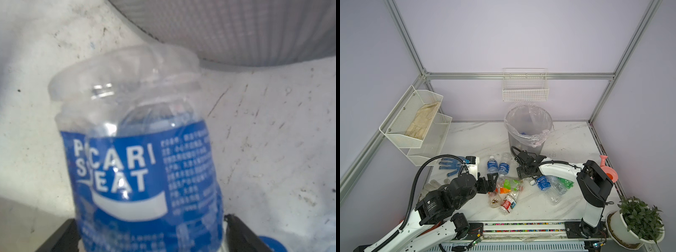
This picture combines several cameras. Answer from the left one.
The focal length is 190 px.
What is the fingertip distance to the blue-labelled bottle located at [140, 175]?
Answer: From the end effector fingertips to the blue-labelled bottle located at [140, 175] it is 53 millimeters.
